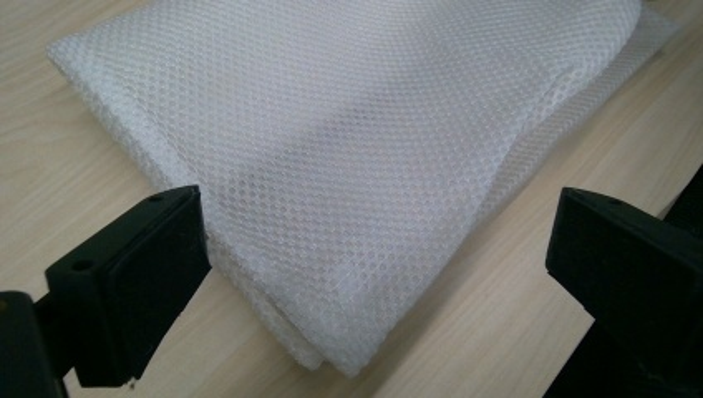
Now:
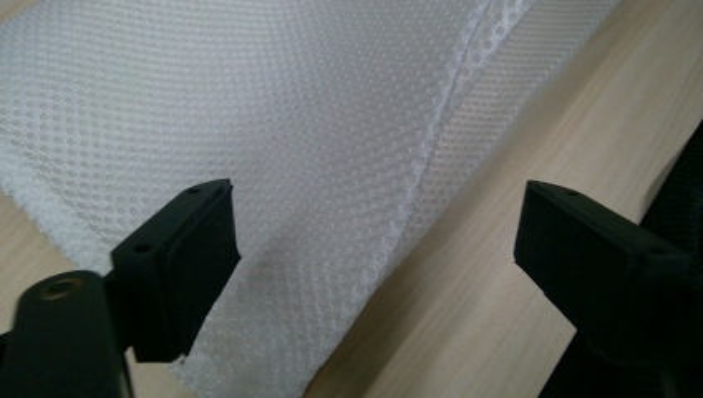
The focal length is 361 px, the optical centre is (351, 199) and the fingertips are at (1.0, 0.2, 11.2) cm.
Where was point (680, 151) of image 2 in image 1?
[682, 189]
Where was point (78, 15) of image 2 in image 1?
[200, 15]
